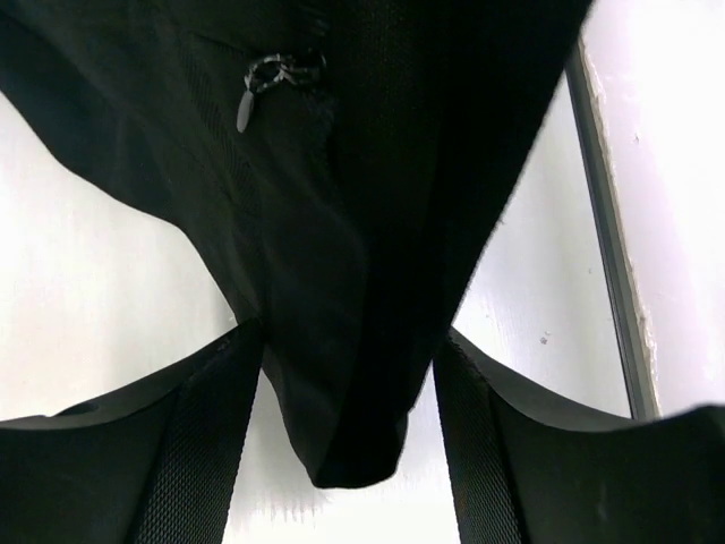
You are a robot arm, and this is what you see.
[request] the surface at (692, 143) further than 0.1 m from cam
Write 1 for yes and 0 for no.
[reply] 1
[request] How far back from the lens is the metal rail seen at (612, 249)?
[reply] Depth: 0.264 m.
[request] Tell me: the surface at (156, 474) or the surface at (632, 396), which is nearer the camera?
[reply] The surface at (156, 474) is in front.
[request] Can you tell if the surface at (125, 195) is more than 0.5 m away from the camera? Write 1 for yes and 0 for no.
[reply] 0
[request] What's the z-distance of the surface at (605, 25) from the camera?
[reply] Maybe 0.285 m.
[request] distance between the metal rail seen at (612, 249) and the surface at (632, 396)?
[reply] Straight line: 0.085 m.
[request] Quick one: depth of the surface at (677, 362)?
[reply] The depth is 0.254 m.
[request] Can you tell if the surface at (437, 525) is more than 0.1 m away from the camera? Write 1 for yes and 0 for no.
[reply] 1
